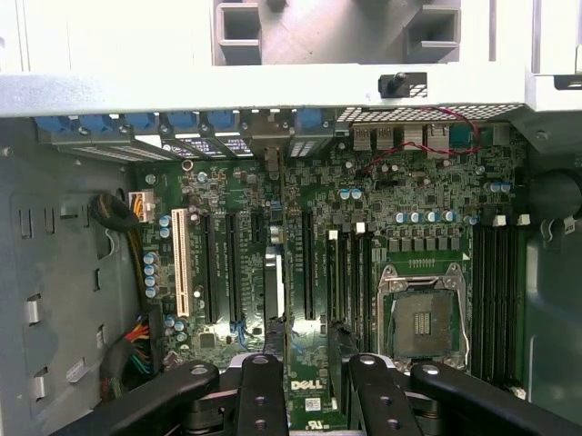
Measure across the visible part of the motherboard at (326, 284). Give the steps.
Actual size ≈ 26.5 cm
Opposite edges: (161, 306), (474, 265)
Apparent size = √((474 − 161)² + (306 − 265)²) = 316 px
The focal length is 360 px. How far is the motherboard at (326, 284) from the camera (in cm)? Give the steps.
Distance from the camera = focal length × actual size / apparent size = 360 × 26.5 / 316 = 30.2 cm
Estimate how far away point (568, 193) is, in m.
0.257
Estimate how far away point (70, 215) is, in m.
0.208
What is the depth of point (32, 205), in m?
0.176
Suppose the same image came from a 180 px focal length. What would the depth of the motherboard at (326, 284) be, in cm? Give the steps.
Distance from the camera = focal length × actual size / apparent size = 180 × 26.5 / 316 = 15.1 cm
